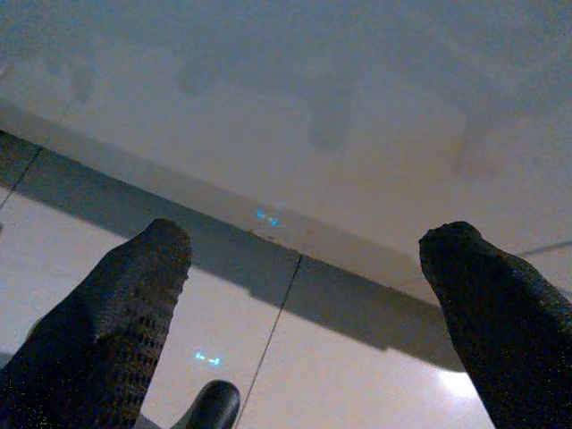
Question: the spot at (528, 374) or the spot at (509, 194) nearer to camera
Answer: The spot at (528, 374)

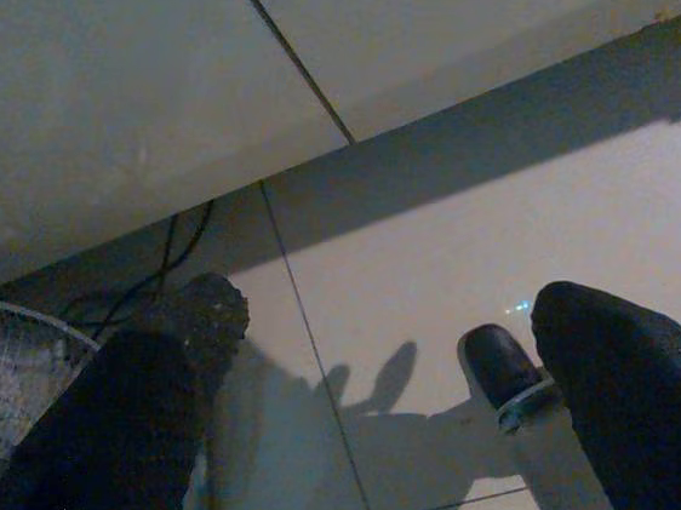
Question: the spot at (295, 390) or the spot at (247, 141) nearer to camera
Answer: The spot at (247, 141)

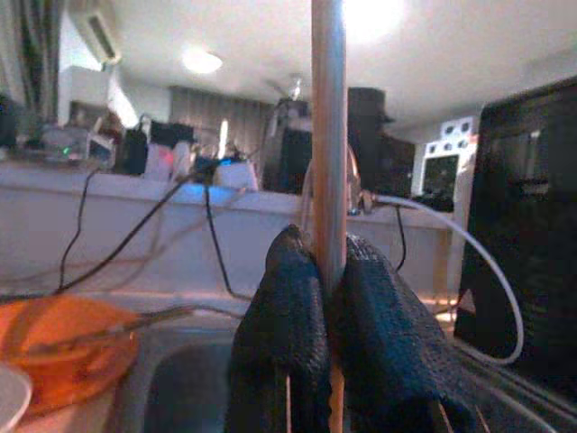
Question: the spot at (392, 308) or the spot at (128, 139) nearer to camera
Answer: The spot at (392, 308)

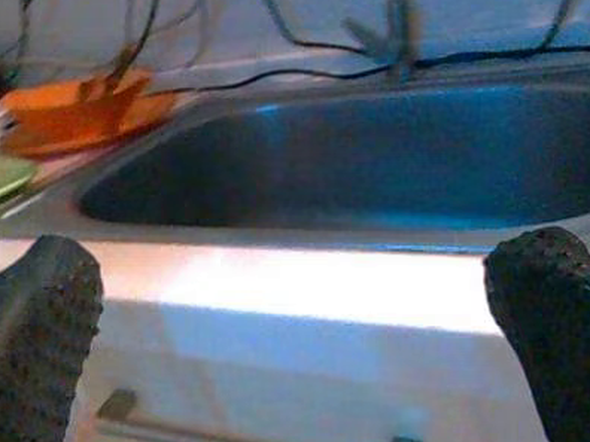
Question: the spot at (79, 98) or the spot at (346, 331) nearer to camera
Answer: The spot at (346, 331)

